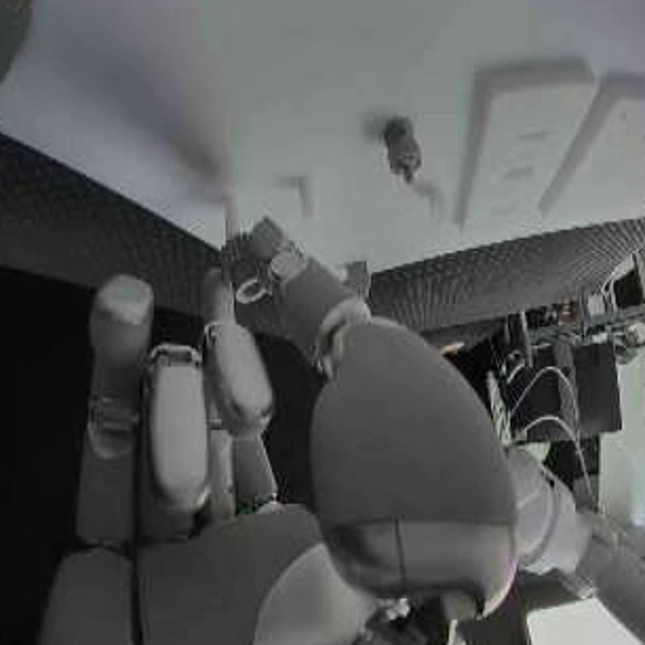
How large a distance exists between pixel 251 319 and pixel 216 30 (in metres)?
0.339

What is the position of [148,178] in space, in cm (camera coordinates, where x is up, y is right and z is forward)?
(5.5, -7.8, 11.0)

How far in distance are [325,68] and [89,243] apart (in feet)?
0.548

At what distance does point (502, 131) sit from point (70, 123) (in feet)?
0.584

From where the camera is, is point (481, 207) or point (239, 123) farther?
point (481, 207)

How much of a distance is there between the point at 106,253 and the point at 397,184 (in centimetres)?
19.4

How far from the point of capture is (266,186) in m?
0.137

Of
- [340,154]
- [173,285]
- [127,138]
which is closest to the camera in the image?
[127,138]

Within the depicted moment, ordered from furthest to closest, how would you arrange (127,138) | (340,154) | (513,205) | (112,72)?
(513,205)
(340,154)
(127,138)
(112,72)

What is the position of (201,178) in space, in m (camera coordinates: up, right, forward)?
(0.056, -0.055, 0.120)

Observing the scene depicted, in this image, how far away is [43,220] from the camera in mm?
108

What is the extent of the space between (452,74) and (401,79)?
2.0cm

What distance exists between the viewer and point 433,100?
0.098 m

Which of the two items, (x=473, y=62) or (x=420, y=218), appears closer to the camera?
(x=473, y=62)

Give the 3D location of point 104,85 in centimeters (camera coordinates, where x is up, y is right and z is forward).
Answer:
(6.6, -6.9, 6.4)

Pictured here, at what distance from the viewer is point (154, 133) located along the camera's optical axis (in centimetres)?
9.0

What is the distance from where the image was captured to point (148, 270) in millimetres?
200

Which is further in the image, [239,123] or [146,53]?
[239,123]

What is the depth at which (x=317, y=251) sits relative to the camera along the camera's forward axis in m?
0.217

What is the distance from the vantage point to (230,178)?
0.126 m

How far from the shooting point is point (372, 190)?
15.4 cm

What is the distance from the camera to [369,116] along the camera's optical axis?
105 mm

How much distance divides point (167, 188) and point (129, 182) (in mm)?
19
